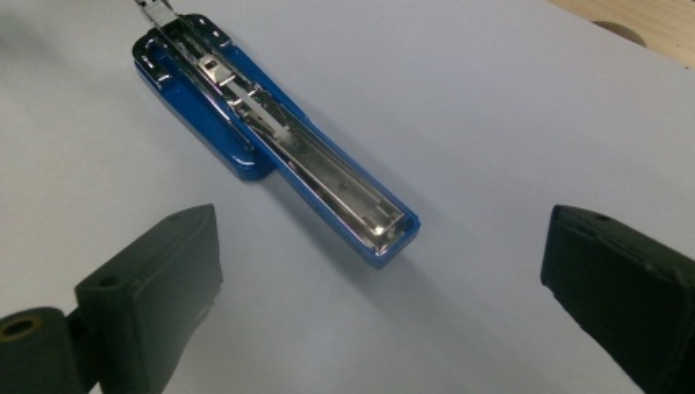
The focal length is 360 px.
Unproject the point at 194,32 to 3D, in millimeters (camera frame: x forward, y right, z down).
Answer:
(197, -85, -91)

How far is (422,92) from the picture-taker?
207 mm

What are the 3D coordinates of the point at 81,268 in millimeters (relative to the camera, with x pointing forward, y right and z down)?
(169, -127, 34)

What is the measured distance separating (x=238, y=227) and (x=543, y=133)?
0.540ft

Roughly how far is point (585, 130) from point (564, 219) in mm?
134

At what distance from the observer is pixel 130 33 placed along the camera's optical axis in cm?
25.0

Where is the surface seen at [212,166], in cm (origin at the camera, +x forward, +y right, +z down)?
(19.2, -7.3, -1.6)

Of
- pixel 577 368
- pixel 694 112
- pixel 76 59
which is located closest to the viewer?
pixel 577 368

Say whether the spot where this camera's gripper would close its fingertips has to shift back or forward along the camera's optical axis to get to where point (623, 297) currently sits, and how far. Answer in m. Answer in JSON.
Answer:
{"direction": "back", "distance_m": 0.044}

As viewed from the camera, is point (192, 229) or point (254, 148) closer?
point (192, 229)

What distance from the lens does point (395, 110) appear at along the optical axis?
0.202 m

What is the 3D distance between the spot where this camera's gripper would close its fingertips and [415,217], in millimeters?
27

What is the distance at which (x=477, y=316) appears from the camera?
0.147 metres

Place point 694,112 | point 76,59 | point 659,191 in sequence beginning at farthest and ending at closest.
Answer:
point 76,59 > point 694,112 > point 659,191

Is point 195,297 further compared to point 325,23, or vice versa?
point 325,23

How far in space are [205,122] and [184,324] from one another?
144 millimetres

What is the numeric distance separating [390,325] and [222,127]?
0.131 metres

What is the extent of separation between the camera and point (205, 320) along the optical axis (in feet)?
0.503

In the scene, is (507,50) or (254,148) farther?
(507,50)

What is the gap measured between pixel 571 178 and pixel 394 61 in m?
0.119

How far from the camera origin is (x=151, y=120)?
0.210 metres

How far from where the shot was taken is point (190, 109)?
19.9cm

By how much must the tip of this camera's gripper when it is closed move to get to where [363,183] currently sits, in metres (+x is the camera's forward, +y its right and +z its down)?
(0.028, -0.002, -0.012)

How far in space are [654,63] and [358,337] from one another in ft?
0.750

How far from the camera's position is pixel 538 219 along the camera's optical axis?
6.52 inches

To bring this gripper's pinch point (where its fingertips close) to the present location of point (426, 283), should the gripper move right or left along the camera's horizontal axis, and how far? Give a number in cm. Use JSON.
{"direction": "right", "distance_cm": 2.6}

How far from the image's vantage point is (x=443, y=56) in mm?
219
